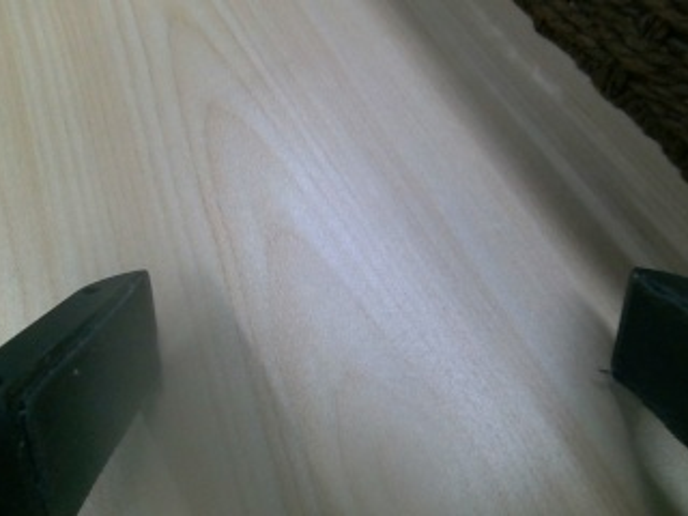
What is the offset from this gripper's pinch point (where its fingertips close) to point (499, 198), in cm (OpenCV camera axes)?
(2.9, -2.1, 0.0)

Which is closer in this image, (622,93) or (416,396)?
(416,396)

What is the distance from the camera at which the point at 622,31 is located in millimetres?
120

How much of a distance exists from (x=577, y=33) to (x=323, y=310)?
10.4cm

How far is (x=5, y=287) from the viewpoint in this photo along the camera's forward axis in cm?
10.3

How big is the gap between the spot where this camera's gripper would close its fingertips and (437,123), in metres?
0.046

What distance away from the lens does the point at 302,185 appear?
0.376 ft

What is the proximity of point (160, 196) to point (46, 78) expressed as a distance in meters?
0.056

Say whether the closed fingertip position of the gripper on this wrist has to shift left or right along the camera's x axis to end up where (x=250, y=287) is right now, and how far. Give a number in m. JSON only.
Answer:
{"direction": "left", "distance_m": 0.029}

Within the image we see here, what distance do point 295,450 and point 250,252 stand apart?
0.044 meters

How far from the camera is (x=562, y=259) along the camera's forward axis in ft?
0.347

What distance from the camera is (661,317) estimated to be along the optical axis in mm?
73

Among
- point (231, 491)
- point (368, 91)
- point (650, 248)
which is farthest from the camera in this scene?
point (368, 91)

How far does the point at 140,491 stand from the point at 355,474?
0.131 feet

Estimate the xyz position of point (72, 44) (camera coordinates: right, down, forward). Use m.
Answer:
(-0.080, -0.063, 0.137)

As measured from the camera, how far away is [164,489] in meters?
0.086

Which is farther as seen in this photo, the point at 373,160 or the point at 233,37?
the point at 233,37

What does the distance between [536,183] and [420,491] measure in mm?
75

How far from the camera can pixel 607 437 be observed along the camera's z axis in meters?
0.090

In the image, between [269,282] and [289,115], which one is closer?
[269,282]

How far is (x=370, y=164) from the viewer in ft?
0.385

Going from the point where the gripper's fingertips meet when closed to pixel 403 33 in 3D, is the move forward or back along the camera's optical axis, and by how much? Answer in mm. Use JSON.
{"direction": "forward", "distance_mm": 26}

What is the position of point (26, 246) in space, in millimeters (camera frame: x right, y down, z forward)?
(-74, -3, 108)

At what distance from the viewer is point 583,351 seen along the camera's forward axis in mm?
97

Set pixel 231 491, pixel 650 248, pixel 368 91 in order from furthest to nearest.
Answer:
pixel 368 91, pixel 650 248, pixel 231 491

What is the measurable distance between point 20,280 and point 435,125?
0.348ft

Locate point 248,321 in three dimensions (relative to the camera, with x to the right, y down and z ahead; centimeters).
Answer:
(-2.0, 1.4, 10.0)
